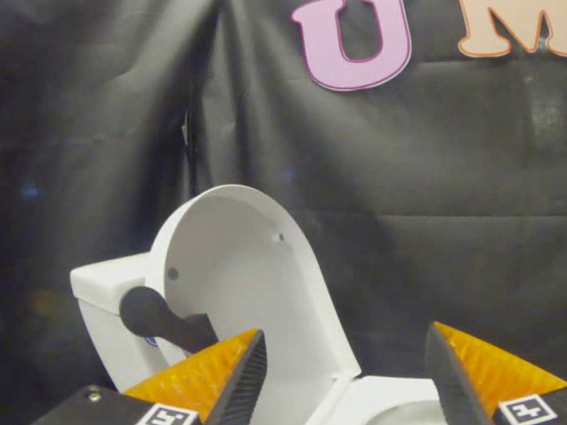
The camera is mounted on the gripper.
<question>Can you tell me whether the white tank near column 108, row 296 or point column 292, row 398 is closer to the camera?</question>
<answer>Going with the white tank near column 108, row 296.</answer>
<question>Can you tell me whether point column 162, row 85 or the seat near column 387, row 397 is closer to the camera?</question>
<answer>Going with the seat near column 387, row 397.</answer>
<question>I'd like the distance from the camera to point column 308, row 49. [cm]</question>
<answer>Its depth is about 77.9cm.</answer>
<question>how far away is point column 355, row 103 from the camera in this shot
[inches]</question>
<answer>28.9in, roughly.</answer>
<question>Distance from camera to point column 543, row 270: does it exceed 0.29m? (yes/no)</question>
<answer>Yes</answer>
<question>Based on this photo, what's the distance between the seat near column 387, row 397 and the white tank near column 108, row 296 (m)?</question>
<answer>0.458m or so.</answer>
